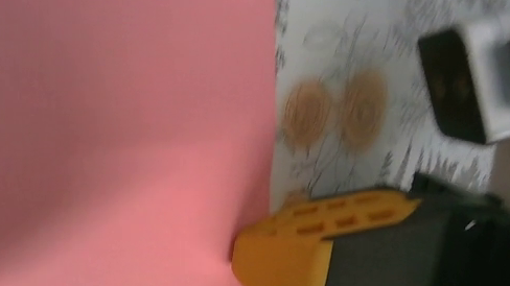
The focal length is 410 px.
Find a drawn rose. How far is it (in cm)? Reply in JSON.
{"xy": [366, 97], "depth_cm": 18.7}
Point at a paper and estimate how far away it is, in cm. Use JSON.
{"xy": [91, 45], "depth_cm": 10.0}
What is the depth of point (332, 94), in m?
0.170
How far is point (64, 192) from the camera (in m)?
0.105
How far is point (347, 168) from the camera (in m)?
0.191
